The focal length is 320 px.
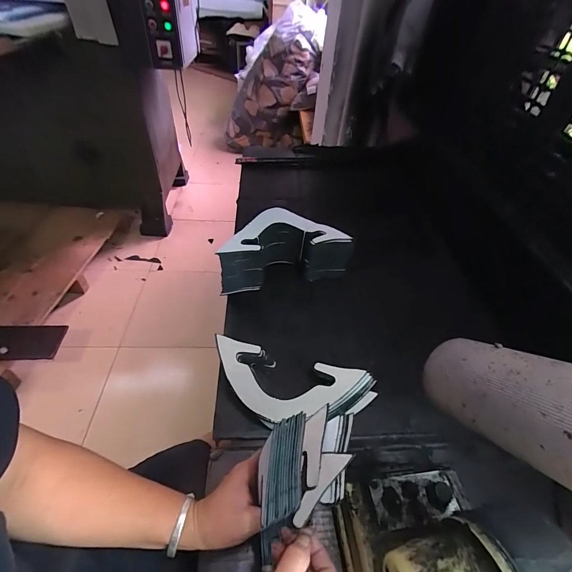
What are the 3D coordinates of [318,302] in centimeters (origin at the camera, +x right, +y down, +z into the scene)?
(6.9, 3.6, 68.7)

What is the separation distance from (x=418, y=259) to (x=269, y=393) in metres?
0.512

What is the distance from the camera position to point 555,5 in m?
0.803

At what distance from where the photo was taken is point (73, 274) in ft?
5.364

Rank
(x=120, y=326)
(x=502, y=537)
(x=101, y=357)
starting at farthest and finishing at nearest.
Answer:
(x=120, y=326)
(x=101, y=357)
(x=502, y=537)

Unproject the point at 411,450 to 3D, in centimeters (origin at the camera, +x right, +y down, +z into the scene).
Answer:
(19.0, 24.9, 48.0)

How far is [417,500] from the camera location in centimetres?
36.9

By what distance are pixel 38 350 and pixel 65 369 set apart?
13.2 cm

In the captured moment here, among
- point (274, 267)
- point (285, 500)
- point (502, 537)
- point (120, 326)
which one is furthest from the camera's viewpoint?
point (120, 326)

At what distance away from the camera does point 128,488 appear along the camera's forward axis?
0.350m

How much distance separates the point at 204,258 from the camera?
186.6cm

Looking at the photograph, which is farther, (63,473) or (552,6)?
(552,6)

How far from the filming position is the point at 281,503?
12.36 inches

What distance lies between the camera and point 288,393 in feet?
1.650

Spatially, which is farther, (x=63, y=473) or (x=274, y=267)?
(x=274, y=267)

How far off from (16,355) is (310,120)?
2.362 meters

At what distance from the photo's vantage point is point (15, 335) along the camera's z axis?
1304 mm

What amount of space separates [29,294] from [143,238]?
67.6cm

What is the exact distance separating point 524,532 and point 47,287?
186.1cm

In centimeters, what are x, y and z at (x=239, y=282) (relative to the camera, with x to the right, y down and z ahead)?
(-9.8, -0.7, 67.1)

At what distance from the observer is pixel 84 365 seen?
1375mm

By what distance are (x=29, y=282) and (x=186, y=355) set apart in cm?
88.3

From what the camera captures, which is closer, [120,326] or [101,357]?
[101,357]
